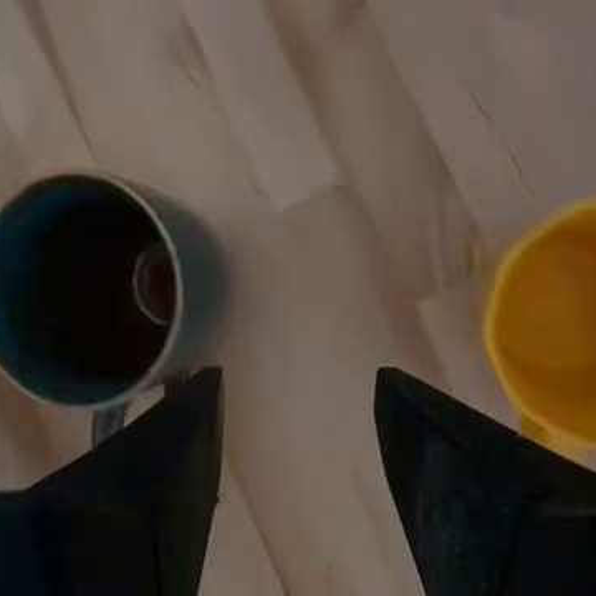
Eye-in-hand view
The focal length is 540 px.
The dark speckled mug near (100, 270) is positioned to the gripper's left.
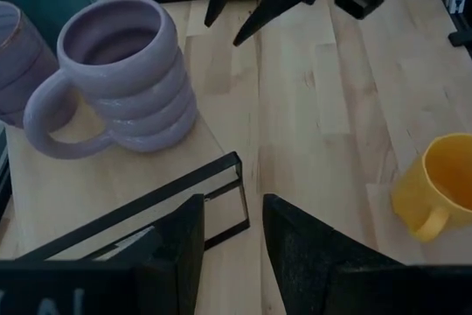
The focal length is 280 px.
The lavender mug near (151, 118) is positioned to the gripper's left.
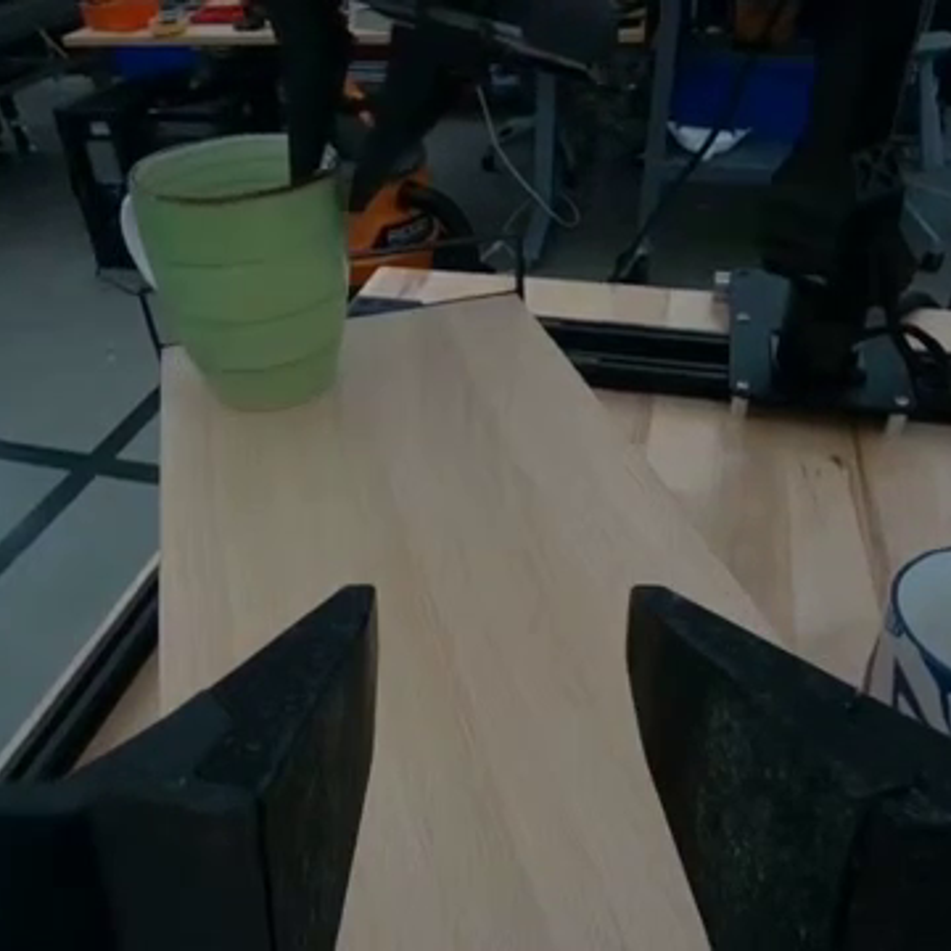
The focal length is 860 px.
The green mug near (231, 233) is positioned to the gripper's left.
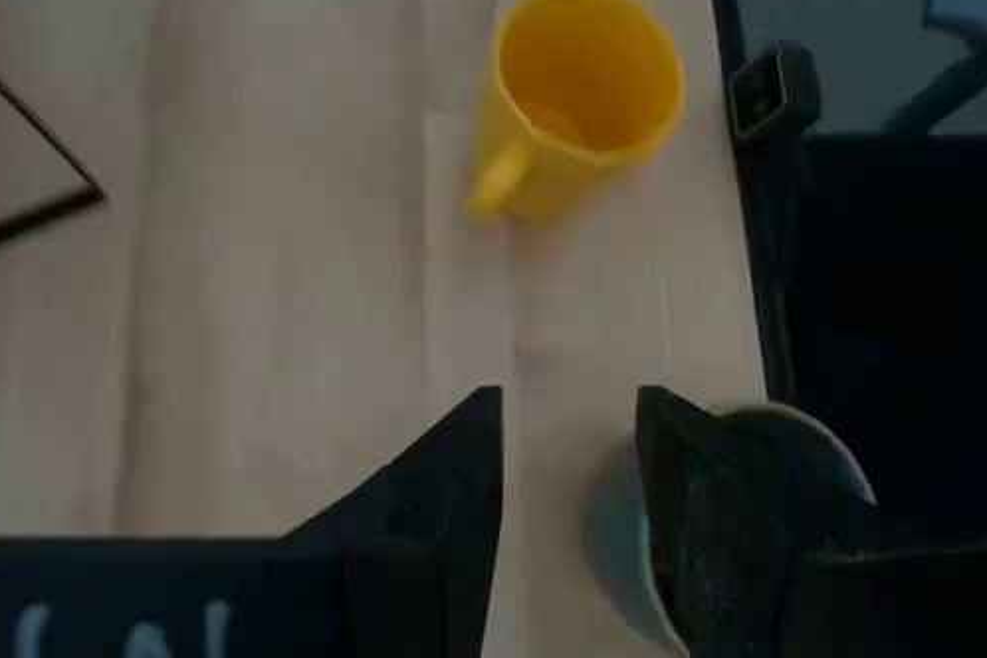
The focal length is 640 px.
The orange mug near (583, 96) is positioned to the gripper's right.
